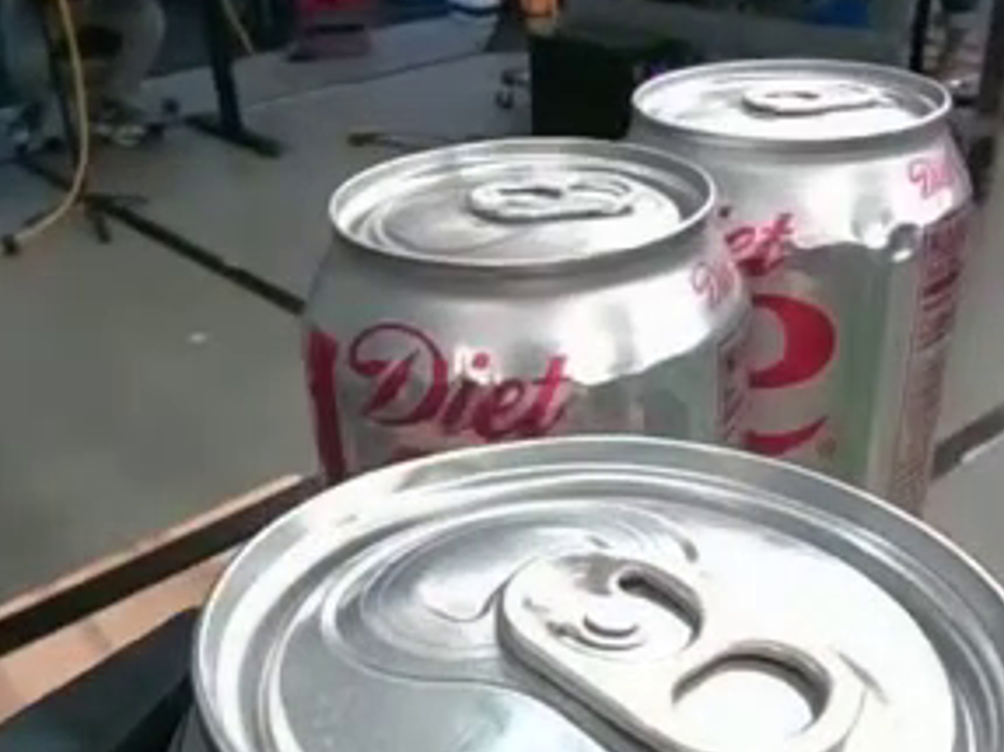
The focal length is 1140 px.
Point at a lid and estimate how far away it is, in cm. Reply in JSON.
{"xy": [491, 204], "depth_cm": 15.8}
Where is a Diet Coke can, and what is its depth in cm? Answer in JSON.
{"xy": [522, 313], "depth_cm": 14.0}
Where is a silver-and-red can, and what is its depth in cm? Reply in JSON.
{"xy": [820, 138], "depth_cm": 17.7}
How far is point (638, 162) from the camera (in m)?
0.17
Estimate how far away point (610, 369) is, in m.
0.14
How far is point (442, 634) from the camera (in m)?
0.07
